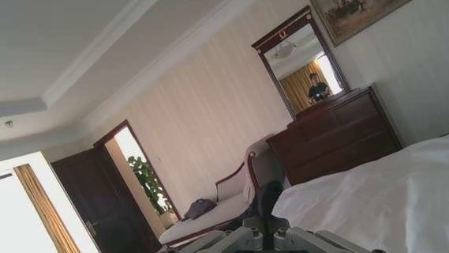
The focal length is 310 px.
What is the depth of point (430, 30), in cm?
283.0
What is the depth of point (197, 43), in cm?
381.0
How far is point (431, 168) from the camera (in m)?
1.034
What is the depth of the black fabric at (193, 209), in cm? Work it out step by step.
True span ≈ 41.9 cm
Edges: (184, 215), (211, 200)
Apparent span = √((211 − 184)² + (215 − 200)²) = 31 px
Depth = focal length × true span ÷ apparent span = 310 × 41.9 ÷ 31 = 419.0 cm
